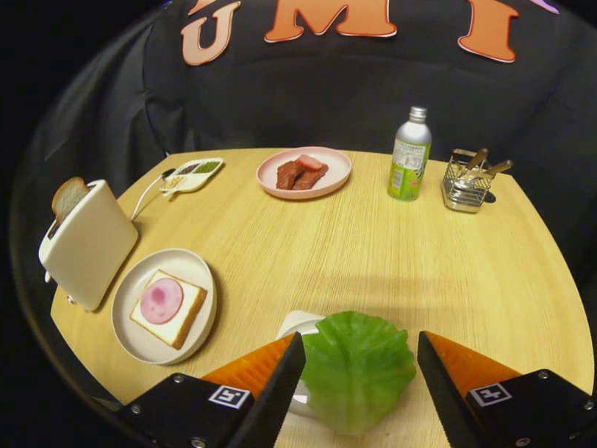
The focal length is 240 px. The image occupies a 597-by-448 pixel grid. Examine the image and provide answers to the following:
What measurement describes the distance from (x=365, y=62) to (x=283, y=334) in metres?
0.679

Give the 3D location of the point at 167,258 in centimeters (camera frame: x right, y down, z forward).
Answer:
(-21.8, 5.7, 35.1)

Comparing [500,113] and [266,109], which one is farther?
[266,109]

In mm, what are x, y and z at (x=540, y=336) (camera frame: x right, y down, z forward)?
(288, 163, 150)

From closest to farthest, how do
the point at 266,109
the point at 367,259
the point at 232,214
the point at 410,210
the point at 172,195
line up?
the point at 367,259
the point at 410,210
the point at 232,214
the point at 172,195
the point at 266,109

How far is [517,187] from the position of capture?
1.295 ft

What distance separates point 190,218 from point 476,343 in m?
0.531

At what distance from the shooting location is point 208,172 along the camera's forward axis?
0.582m

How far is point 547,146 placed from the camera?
1.218 feet

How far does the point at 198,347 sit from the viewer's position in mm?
236

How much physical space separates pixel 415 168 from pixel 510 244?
22.1cm

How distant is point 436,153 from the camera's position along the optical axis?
22.63 inches

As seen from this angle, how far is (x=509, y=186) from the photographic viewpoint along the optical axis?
0.402 meters

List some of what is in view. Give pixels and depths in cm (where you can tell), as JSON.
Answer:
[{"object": "bottle", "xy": [410, 155], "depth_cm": 34.2}, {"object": "wooden table", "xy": [400, 260], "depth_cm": 30.4}, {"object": "small divided dish", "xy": [192, 174], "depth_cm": 59.0}, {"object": "leafy greens", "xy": [356, 370]}, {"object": "white plate", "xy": [135, 333]}, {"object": "wire caddy", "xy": [466, 184]}]

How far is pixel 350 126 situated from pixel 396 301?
1.858 ft

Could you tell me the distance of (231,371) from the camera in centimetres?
9.4

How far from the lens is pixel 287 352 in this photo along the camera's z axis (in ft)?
0.375

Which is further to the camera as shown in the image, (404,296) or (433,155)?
(433,155)
